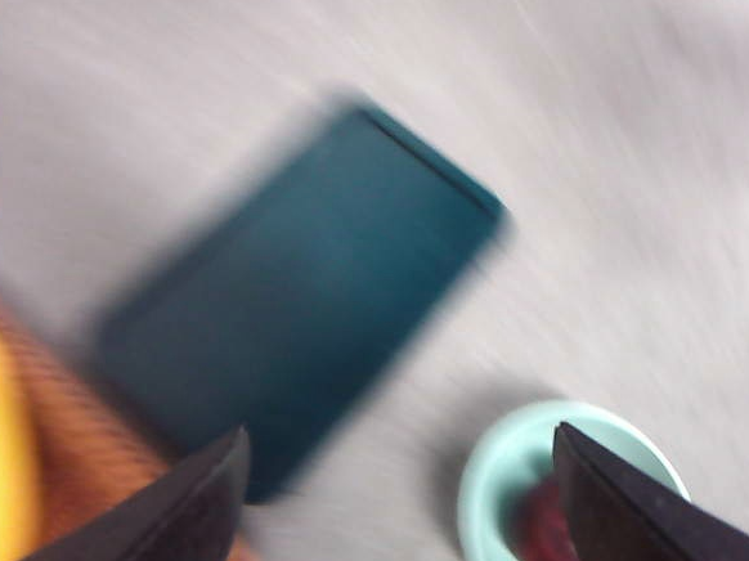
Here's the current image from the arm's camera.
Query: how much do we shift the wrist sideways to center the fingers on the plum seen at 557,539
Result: right: 7.6 centimeters
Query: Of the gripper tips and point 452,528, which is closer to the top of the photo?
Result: the gripper tips
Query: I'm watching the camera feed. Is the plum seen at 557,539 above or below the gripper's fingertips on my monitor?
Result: below
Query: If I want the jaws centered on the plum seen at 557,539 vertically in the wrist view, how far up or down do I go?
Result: down: 14.2 centimeters
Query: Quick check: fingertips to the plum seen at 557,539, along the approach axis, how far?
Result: 12.7 centimeters
